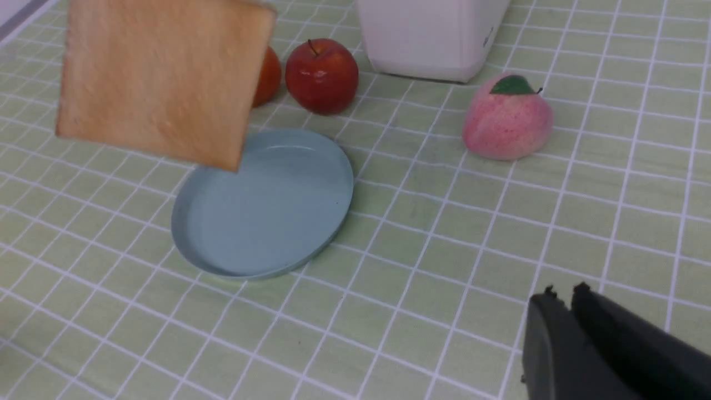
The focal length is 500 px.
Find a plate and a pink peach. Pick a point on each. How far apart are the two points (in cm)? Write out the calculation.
Plate: at (258, 217), depth ≈ 50.9 cm
Pink peach: at (509, 114), depth ≈ 43.3 cm
Offset across the image ≈ 24.9 cm
Depth offset = 50.9 - 43.3 = 7.6 cm
Straight-line distance = √(offset across the image² + depth offset²) = √(24.9² + 7.6²) = 26.0 cm
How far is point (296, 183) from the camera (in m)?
0.53
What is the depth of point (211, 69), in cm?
33.2
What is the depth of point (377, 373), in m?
0.39
